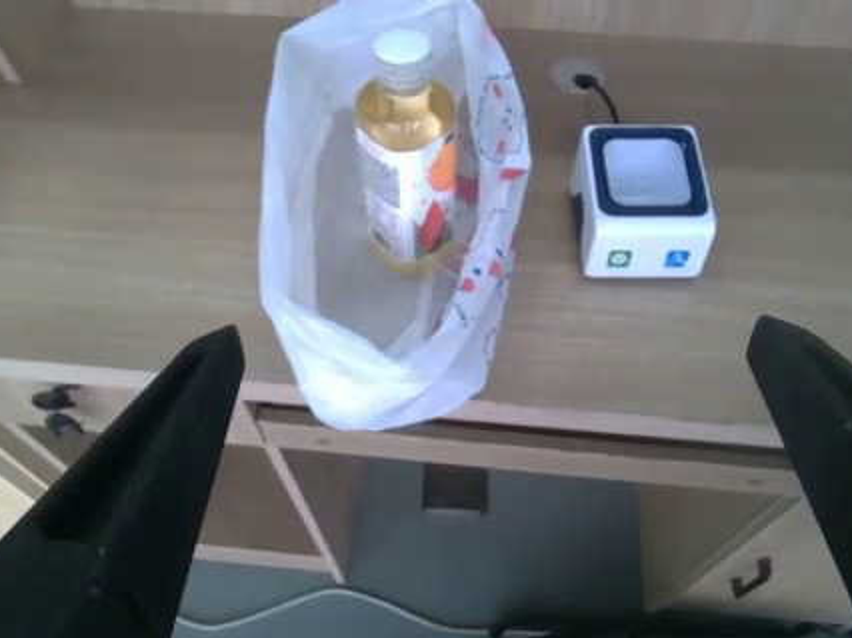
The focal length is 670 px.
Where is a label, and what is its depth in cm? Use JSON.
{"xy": [407, 179], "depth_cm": 44.6}
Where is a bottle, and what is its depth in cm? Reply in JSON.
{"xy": [407, 117], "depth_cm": 41.7}
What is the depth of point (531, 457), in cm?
55.2
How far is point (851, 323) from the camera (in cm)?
50.0
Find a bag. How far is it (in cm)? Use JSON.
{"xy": [389, 333], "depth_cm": 49.4}
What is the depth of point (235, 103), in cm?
64.6
